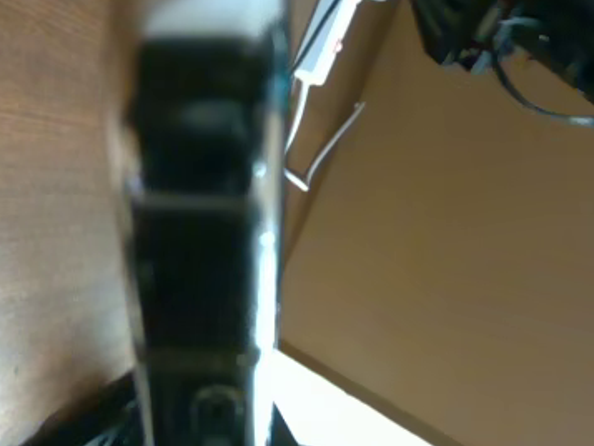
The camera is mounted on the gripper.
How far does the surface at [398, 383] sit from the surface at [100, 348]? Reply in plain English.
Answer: That's roughly 649 millimeters.
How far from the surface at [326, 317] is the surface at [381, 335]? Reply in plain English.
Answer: Straight line: 101 millimeters.
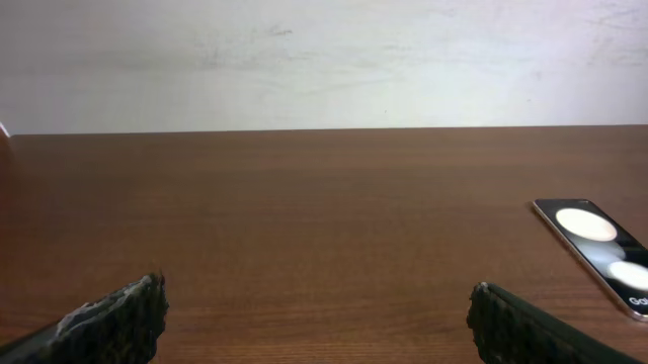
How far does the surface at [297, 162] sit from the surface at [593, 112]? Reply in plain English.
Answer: That's roughly 559 millimeters.
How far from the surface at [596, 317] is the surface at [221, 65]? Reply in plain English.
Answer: Straight line: 586 millimeters.
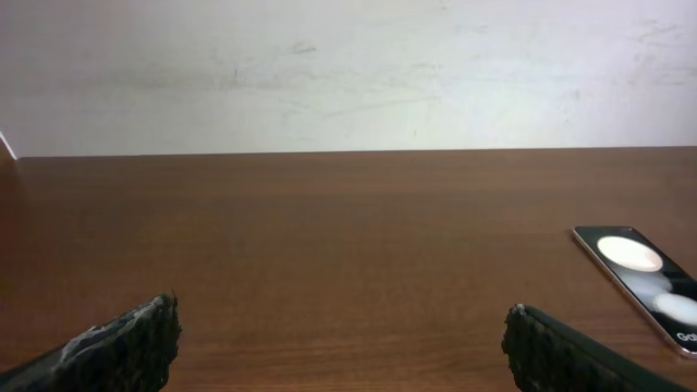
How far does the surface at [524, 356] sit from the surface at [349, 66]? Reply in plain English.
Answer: That's roughly 531 millimeters.
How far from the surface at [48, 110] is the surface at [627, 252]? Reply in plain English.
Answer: Straight line: 853 millimeters.
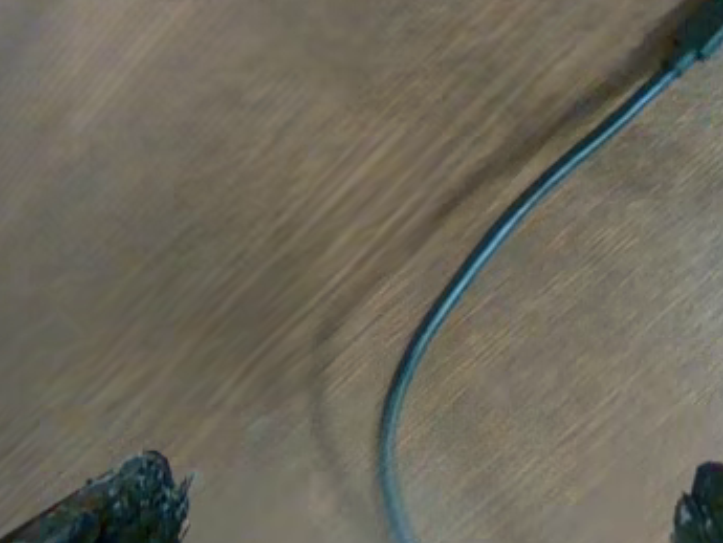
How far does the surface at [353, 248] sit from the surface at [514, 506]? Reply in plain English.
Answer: That's roughly 92 millimeters.
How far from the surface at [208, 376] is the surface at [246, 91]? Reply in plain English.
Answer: Straight line: 93 millimeters.
